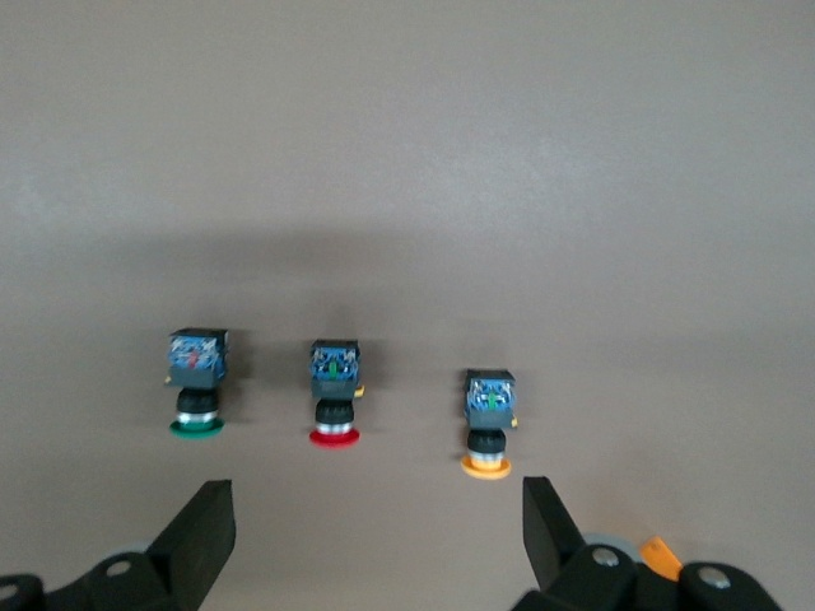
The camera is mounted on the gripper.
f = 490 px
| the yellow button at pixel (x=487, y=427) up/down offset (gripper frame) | 0.05 m down |
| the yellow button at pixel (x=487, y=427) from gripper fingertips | 0.22 m |
